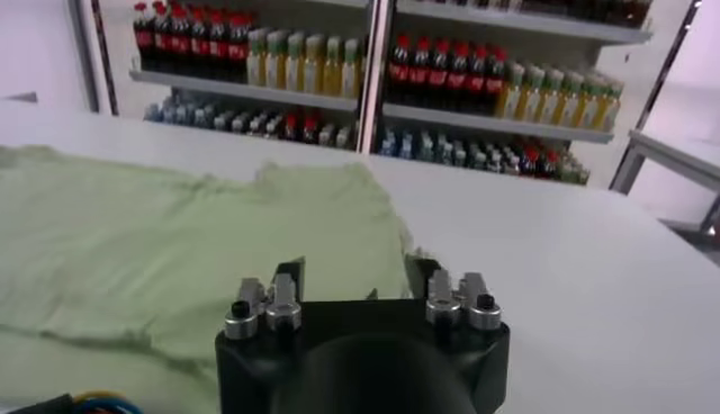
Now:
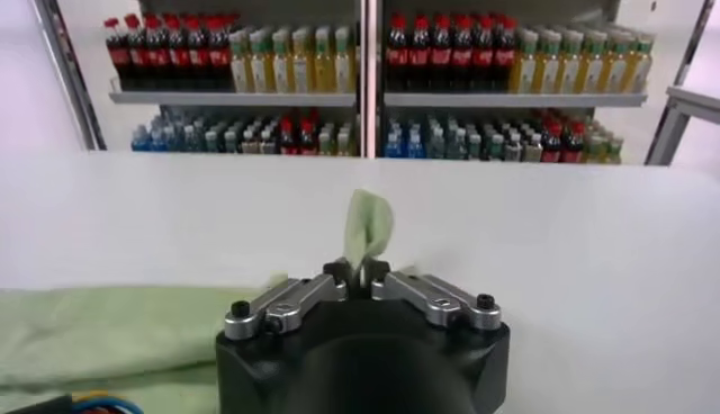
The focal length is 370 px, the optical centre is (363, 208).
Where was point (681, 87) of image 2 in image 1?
[641, 131]
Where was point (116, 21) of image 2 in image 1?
[144, 6]
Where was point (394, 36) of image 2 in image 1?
[398, 53]
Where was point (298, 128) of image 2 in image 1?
[301, 125]
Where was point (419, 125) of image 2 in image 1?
[411, 136]
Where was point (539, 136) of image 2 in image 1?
[517, 159]
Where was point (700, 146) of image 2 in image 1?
[661, 188]
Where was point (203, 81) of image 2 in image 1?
[218, 71]
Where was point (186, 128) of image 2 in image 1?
[196, 112]
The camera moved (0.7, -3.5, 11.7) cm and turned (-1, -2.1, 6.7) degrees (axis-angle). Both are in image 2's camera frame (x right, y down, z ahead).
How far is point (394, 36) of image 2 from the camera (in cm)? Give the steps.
Same point in image 1: (398, 53)
Lens distortion: small
With the camera's turn undone = (398, 53) rotated by (1, 2.1, -6.7) degrees = (393, 41)
Shift in y = 41 - 36 = 5 px, too small to triangulate
Depth ~ 119.9 cm
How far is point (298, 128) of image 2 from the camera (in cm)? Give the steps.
Same point in image 1: (301, 125)
Lens distortion: small
With the camera's turn undone = (301, 125) rotated by (1, 2.1, -6.7) degrees = (305, 126)
Shift in x = 305 - 298 = 7 px, too small to triangulate
Depth ~ 140.6 cm
